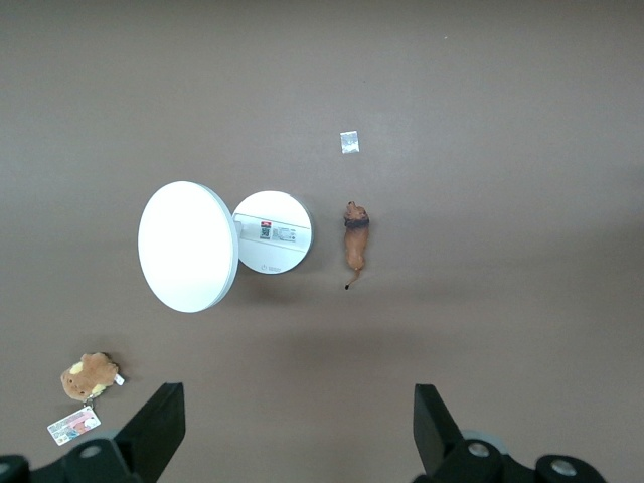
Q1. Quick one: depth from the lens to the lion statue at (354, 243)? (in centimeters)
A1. 51.8 centimeters

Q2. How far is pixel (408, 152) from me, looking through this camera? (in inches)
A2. 21.9 inches

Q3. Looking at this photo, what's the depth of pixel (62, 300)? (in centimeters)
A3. 61.8 centimeters

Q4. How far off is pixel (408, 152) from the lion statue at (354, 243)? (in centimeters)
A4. 15.7 centimeters

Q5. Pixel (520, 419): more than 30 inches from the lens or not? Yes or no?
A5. no

